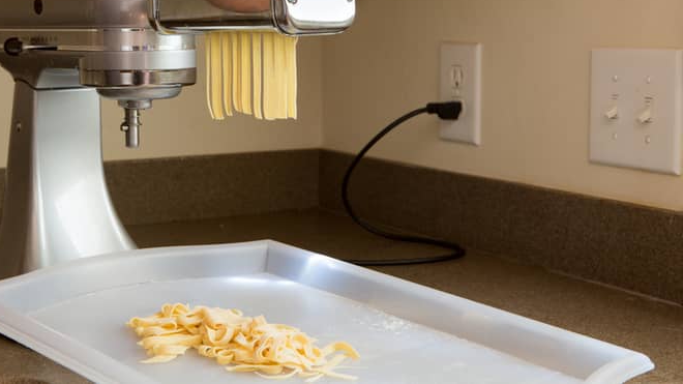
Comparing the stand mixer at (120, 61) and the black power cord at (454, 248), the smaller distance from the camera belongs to the stand mixer.
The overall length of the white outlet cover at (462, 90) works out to 0.4 ft.
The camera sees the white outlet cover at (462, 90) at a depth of 6.3 ft.
